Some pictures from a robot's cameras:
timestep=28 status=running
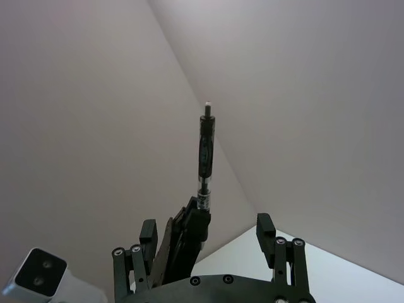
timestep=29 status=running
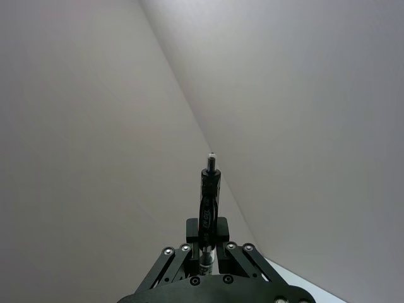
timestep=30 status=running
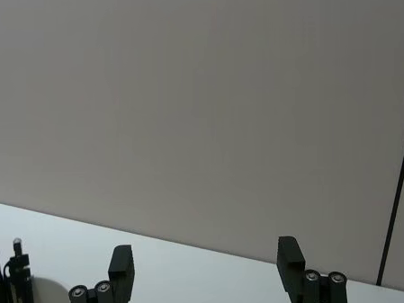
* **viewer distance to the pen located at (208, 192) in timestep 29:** 13.3 cm
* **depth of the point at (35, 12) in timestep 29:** 66.6 cm
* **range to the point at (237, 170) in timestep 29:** 75.9 cm
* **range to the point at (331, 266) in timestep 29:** 52.1 cm
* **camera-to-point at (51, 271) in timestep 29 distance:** 66.5 cm
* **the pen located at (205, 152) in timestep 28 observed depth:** 18.6 cm
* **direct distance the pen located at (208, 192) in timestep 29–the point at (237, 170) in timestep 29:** 63.6 cm
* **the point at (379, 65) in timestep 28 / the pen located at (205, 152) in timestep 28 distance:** 24.1 cm
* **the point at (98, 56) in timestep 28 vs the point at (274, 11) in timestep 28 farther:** the point at (98, 56) in timestep 28
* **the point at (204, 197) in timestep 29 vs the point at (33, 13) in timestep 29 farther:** the point at (33, 13) in timestep 29
